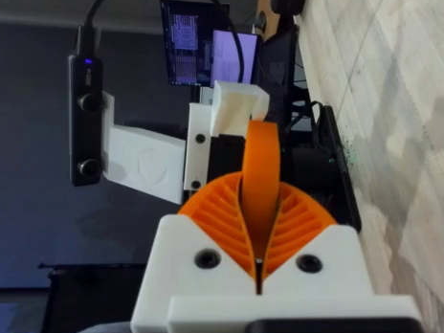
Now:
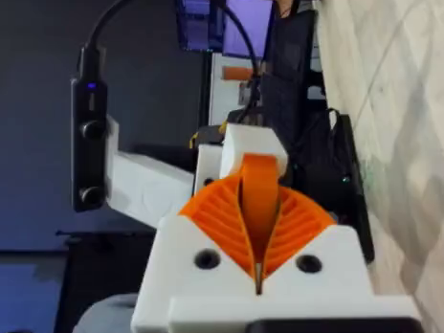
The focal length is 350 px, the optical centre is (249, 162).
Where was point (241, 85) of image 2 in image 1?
hidden
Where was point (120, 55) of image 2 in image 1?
[110, 90]
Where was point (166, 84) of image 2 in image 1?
[155, 118]
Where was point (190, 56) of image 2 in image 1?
[179, 91]
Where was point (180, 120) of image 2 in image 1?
hidden
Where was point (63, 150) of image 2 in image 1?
[50, 183]
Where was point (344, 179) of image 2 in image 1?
[330, 160]
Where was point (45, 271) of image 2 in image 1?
[24, 311]
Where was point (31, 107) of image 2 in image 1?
[18, 141]
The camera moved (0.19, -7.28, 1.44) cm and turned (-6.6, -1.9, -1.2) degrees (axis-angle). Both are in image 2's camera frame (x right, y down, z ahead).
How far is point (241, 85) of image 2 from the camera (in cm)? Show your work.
Match in image 1: hidden, so can't triangulate
Depth ~ 236.1 cm
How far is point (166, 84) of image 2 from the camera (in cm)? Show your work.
Match in image 1: (155, 118)
Lens distortion: small
With the camera's turn undone = (155, 118) rotated by (6.6, 1.9, 1.2) degrees = (167, 75)
Disparity in y = 75 - 84 = -9 px, too small to triangulate
Depth ~ 254.6 cm
